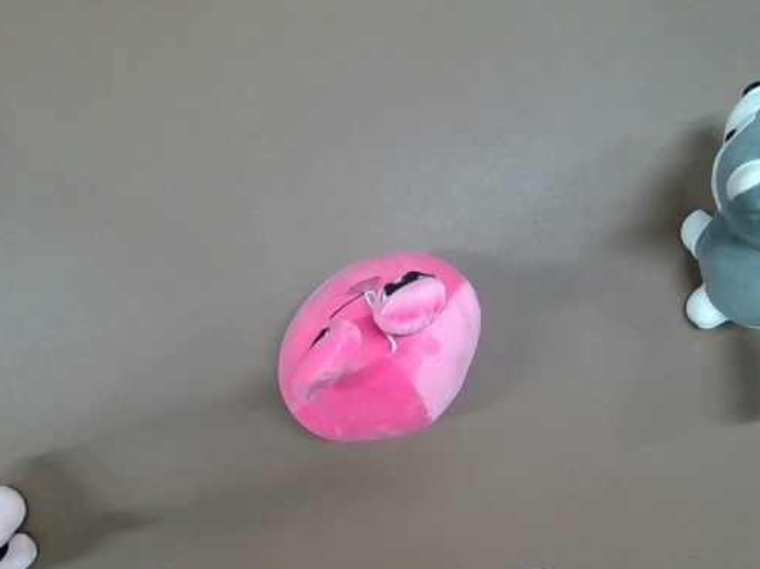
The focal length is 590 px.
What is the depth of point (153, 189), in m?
0.574
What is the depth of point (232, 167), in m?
0.569
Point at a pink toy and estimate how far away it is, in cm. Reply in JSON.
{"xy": [377, 347], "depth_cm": 43.4}
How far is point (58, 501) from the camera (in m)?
0.625
